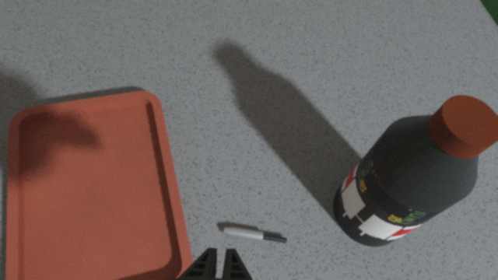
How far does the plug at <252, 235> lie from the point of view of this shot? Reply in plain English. 11.0 in or so.
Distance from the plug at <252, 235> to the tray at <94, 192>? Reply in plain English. That's roughly 4.8 in.
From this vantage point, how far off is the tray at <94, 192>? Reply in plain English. Close to 11.3 in.
